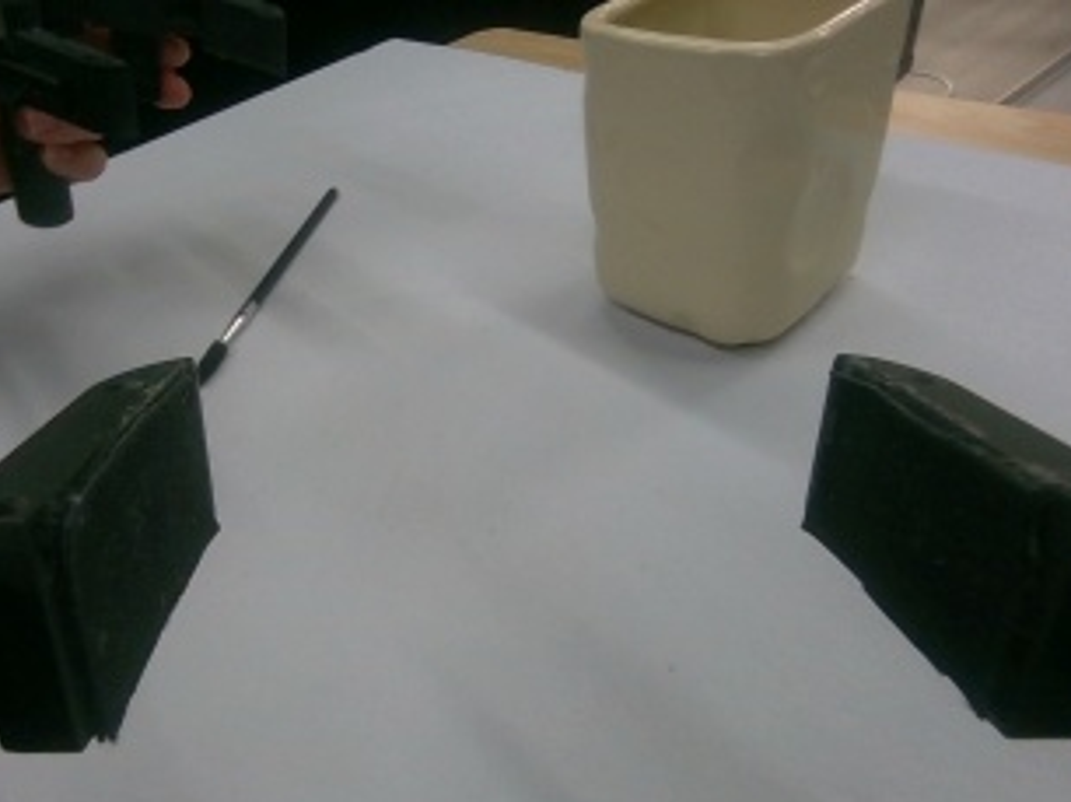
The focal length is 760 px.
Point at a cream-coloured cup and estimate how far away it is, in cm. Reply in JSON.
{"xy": [740, 85], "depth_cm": 21.1}
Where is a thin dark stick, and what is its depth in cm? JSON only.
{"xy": [239, 323], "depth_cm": 34.8}
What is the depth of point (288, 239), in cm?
40.6
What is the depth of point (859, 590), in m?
0.198
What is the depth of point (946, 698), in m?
0.174
